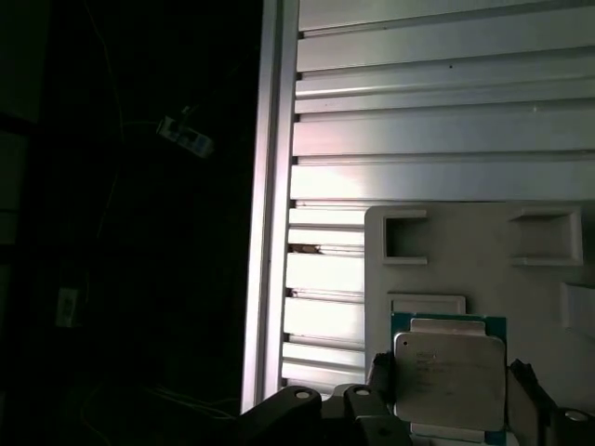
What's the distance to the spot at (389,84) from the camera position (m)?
Approx. 0.303 meters.
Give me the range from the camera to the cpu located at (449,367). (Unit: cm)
Approx. 15.9 centimeters.
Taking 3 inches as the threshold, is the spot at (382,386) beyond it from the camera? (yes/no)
Yes.
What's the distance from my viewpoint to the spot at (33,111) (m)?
Approx. 1.376 meters.
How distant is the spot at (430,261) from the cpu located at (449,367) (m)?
Approx. 0.127 meters.
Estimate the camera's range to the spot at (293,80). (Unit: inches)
Approx. 12.6 inches.
